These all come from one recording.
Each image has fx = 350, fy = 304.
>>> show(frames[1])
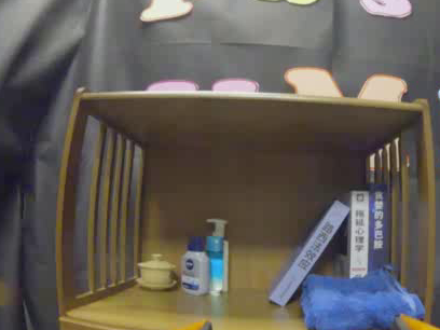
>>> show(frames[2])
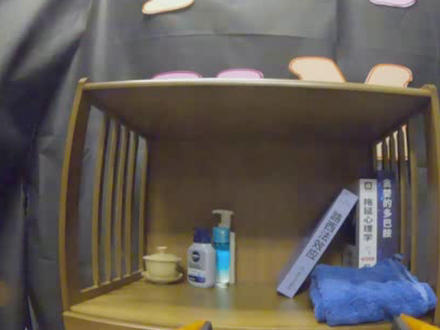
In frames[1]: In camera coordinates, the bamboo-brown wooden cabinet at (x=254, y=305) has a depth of 623 mm.
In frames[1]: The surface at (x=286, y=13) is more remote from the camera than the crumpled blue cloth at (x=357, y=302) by 620 mm.
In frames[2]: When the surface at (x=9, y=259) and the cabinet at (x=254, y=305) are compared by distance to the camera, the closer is the cabinet at (x=254, y=305).
